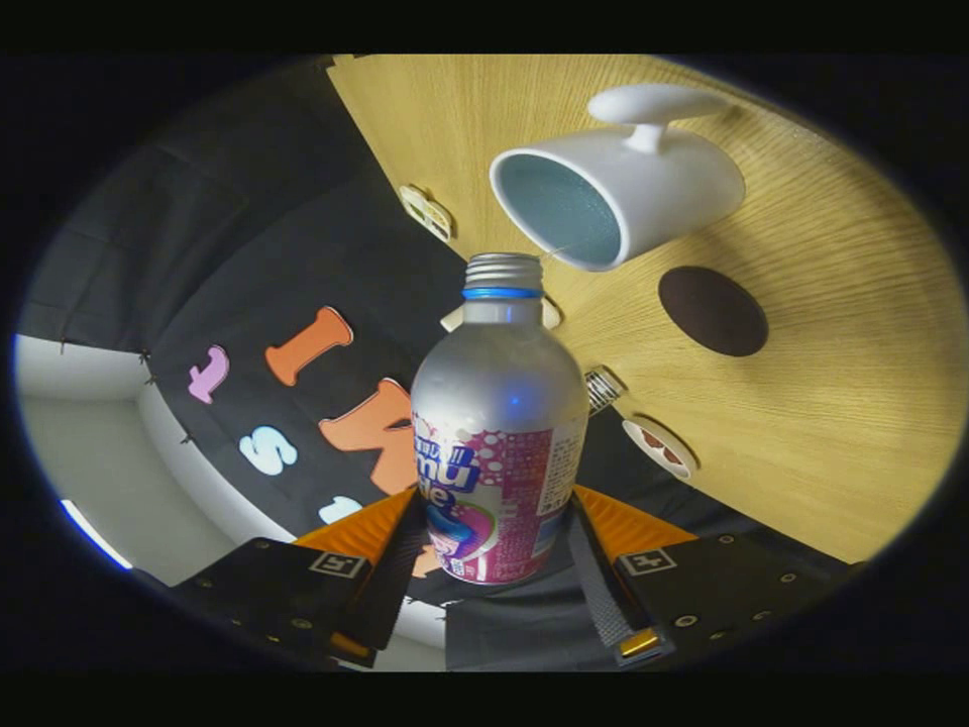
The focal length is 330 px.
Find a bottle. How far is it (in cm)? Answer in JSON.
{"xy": [499, 424], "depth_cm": 9.3}
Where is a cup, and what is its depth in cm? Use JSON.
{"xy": [638, 182], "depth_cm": 7.0}
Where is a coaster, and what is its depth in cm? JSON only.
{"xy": [713, 310], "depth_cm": 17.1}
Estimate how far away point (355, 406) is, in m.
0.746
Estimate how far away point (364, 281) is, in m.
0.683
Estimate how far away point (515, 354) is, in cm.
9.8
